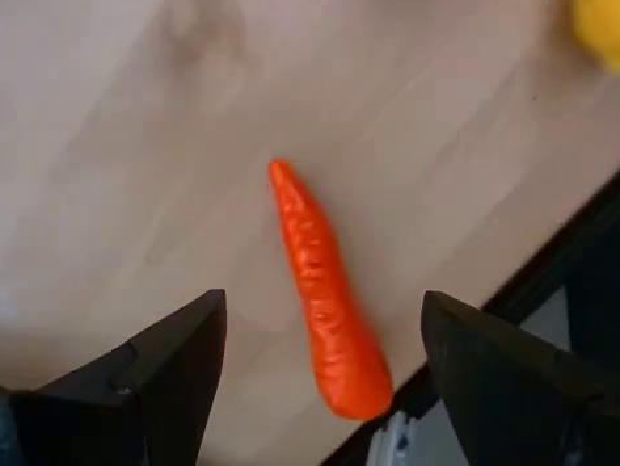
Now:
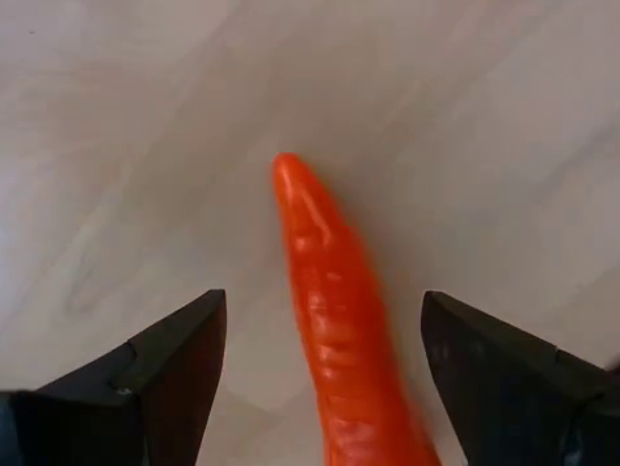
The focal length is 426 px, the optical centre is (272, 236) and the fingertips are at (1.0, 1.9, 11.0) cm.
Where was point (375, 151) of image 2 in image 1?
[329, 152]
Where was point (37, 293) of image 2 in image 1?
[128, 252]
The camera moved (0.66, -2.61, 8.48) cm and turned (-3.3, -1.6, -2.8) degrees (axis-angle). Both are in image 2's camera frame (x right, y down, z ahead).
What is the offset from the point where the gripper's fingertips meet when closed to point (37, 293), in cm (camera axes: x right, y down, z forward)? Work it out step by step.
Same point in image 1: (128, 252)
Lens distortion: small
Corrected for the turn = (128, 252) rotated by (3.3, 1.6, 2.8) degrees = (141, 221)
Disparity in x = 141 - 37 = 104 px
Pixels from centre = 141 - 272 = -131 px
Depth = (focal length * move right - pixels from centre * move ahead) / disparity = (426 * 0.66 - (-131) * 8.48) / 104 = (281.16 - (-1110.88)) / 104 = 1392.04 / 104 = 13.4 cm
Right of the camera = (x - centre x) * depth / focal length = (37 - 272) * 13.4 / 426 = -7.4 cm
Down from the camera = (y - centre y) * depth / focal length = (293 - 236) * 13.4 / 426 = 1.8 cm
Offset = (right, down, depth) - fingertips = (-7.4, 1.8, 13.4) - (1.0, 1.9, 11.0) = (-8.4, -0.1, 2.4) cm
Between the fingers? no
